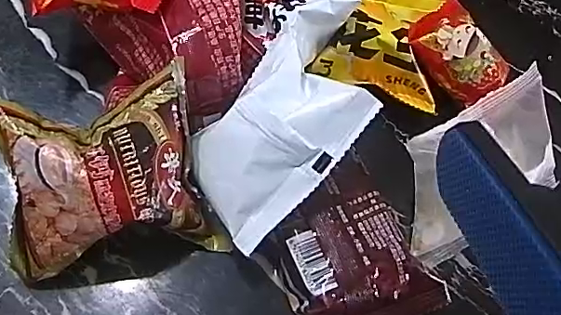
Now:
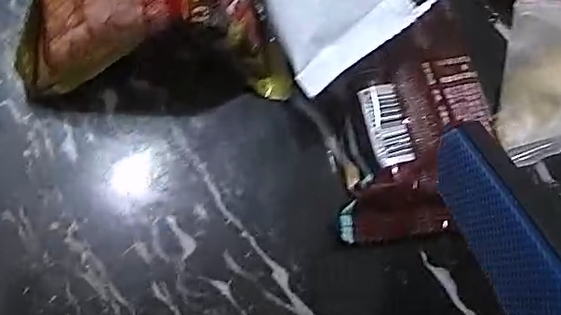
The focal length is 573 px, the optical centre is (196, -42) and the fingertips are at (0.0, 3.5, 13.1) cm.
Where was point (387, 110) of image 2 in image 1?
[311, 251]
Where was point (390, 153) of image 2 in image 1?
[318, 285]
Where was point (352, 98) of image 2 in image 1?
[282, 245]
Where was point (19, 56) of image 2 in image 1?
[11, 255]
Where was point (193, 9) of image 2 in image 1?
[140, 212]
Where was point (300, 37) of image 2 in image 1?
[231, 210]
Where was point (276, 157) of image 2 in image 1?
[231, 297]
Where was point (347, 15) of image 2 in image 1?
[264, 188]
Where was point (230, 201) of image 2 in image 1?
out of view
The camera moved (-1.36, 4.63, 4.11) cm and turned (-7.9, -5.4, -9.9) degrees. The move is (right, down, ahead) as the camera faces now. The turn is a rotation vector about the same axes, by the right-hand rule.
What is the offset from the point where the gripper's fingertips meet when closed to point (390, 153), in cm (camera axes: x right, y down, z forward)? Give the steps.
Match in image 1: (318, 285)
Lens distortion: too large to triangulate
Depth ≈ 15.8 cm
Right of the camera ≈ 5.8 cm
Down from the camera ≈ 5.9 cm
From the fingertips = (right, down, depth) − fingertips = (5.8, 5.9, 15.8) − (0.0, 3.5, 13.1) = (5.8, 2.4, 2.7) cm
Between the fingers? no
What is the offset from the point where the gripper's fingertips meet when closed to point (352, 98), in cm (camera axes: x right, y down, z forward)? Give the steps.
Match in image 1: (282, 245)
Lens distortion: too large to triangulate
Depth ≈ 17.4 cm
Right of the camera ≈ 5.0 cm
Down from the camera ≈ 4.5 cm
From the fingertips = (right, down, depth) − fingertips = (5.0, 4.5, 17.4) − (0.0, 3.5, 13.1) = (5.0, 1.0, 4.3) cm
Between the fingers? no
